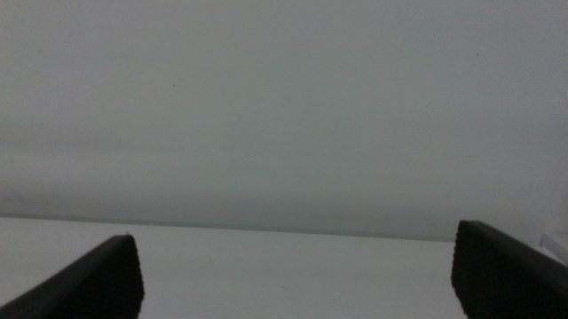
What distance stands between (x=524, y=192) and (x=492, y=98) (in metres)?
0.177

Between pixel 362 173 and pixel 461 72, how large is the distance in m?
0.221

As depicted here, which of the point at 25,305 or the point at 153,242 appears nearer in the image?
the point at 25,305

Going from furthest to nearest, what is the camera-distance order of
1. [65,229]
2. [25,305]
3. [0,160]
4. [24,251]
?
1. [0,160]
2. [65,229]
3. [24,251]
4. [25,305]

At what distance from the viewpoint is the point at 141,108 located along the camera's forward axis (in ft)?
2.131

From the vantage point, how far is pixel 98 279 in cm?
9.7

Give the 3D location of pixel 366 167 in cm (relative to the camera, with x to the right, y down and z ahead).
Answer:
(13.9, 1.6, 67.6)

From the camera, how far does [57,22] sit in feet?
2.002

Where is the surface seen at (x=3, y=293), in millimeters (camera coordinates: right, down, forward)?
(-315, 152, 451)

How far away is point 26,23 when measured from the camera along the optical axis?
24.03 inches

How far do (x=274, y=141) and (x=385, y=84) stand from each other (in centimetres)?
19.9

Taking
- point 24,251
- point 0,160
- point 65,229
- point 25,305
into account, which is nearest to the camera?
point 25,305

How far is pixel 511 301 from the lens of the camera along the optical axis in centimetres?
9.1

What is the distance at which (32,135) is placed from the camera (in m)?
0.661

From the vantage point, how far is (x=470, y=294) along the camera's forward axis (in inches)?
4.32

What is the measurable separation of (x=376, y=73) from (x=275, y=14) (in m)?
0.180

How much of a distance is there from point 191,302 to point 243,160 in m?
0.273

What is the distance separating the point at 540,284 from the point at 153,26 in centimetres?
62.9

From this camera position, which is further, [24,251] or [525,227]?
[525,227]

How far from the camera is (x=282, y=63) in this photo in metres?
0.627

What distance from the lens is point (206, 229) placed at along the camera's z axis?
2.069ft

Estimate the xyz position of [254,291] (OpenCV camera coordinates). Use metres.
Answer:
(-0.036, 0.160, 0.485)

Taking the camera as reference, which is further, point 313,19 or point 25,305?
point 313,19
